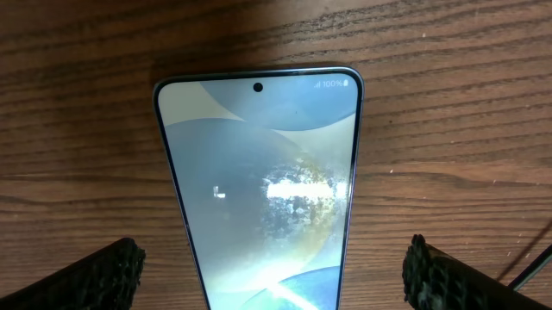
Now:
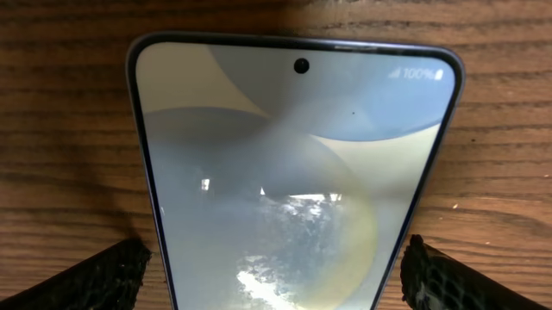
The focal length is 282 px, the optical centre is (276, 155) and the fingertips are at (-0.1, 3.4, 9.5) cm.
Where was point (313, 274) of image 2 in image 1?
[293, 229]
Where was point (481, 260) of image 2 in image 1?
[424, 212]
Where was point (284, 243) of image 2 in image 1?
[267, 207]
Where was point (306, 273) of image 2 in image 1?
[287, 229]
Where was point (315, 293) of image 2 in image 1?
[297, 245]
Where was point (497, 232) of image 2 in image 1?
[429, 188]
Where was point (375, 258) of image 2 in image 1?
[336, 212]
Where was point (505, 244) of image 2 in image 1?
[438, 197]
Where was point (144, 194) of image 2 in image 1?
[170, 182]
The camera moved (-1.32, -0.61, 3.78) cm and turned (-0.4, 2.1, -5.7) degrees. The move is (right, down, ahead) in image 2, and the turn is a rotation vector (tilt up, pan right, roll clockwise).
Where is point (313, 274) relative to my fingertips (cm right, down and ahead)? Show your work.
Match in image 1: (293, 229)
Lens distortion: small
Without the rotation = (293, 229) rotated by (0.4, -2.1, 5.7) degrees = (275, 228)
Parallax in y = 228 - 274 = -46 px
Pixels from centre = 228 - 155 = 73 px
Depth = (focal length * move down - pixels from centre * move ahead) / parallax = (282 * (-0.61) - 73 * 3.78) / (-46) = (-172.02 - 275.94) / (-46) = -447.96 / (-46) = 9.7 cm
Right of the camera = (x - centre x) * depth / focal length = (313 - 276) * 9.7 / 282 = 1.3 cm
Down from the camera = (y - centre y) * depth / focal length = (274 - 155) * 9.7 / 282 = 4.1 cm
Offset = (right, down, depth) - fingertips = (1.3, 4.1, 9.7) - (-0.1, 3.4, 9.5) = (1.4, 0.7, 0.2) cm
Between the fingers? yes
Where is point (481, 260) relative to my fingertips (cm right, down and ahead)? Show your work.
Match in image 1: (424, 212)
Lens distortion: small
Without the rotation = (424, 212) rotated by (0.4, -2.1, 5.7) degrees = (405, 223)
Parallax in x = 405 - 481 = -76 px
Pixels from centre = 405 - 276 = 129 px
Depth = (focal length * move right - pixels from centre * move ahead) / parallax = (282 * (-1.32) - 129 * 3.78) / (-76) = (-372.24 - 487.62) / (-76) = -859.86 / (-76) = 11.3 cm
Right of the camera = (x - centre x) * depth / focal length = (481 - 276) * 11.3 / 282 = 8.2 cm
Down from the camera = (y - centre y) * depth / focal length = (260 - 155) * 11.3 / 282 = 4.2 cm
Offset = (right, down, depth) - fingertips = (8.2, 4.2, 11.3) - (-0.1, 3.4, 9.5) = (8.3, 0.8, 1.8) cm
Between the fingers? no
